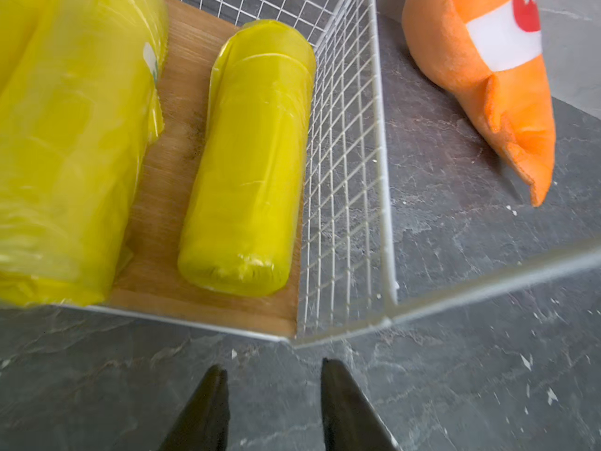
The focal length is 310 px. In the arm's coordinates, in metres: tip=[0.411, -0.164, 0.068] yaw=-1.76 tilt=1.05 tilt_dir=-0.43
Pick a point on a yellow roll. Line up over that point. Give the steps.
Yellow roll: at (240, 224)
Going straight down, the gripper lands at: (229, 390)
Offset right in the image ≈ -0.014 m (as if seen from straight overhead; perspective puts the point's pixel right of the landing spot)
Offset up in the image ≈ 0.047 m
Image right, in the arm's axes = (cos(yaw), sin(yaw)) = (cos(-1.76), sin(-1.76)) = (-0.188, -0.982)
Image up, in the arm's axes = (-sin(yaw), cos(yaw)) = (0.982, -0.188)
Move = offset right × image right + offset up × image up = -0.014 × (-0.188, -0.982) + 0.047 × (0.982, -0.188) = (0.049, 0.005) m
New position = tip + move = (0.411, -0.164) + (0.049, 0.005) = (0.460, -0.159) m
Distance to move = √(0.049² + 0.005²) = 0.049 m
Lined up before moving (within 0.02 m)? 0.049 ≥ 0.02, so no
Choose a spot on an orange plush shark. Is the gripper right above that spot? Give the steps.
Orange plush shark: at (469, 9)
Going straight down, the gripper lands at: (229, 390)
Offset right in the image ≈ 0.159 m
Offset up in the image ≈ 0.252 m
Image right, in the arm's axes = (cos(yaw), sin(yaw)) = (cos(-1.76), sin(-1.76)) = (-0.188, -0.982)
Image up, in the arm's axes = (-sin(yaw), cos(yaw)) = (0.982, -0.188)
Move = offset right × image right + offset up × image up = 0.159 × (-0.188, -0.982) + 0.252 × (0.982, -0.188) = (0.218, -0.204) m
New position = tip + move = (0.411, -0.164) + (0.218, -0.204) = (0.629, -0.368) m
Distance to move = √(0.218² + (-0.204)²) = 0.299 m
Lined up (within 0.02 m)? 0.299 ≥ 0.02, so no
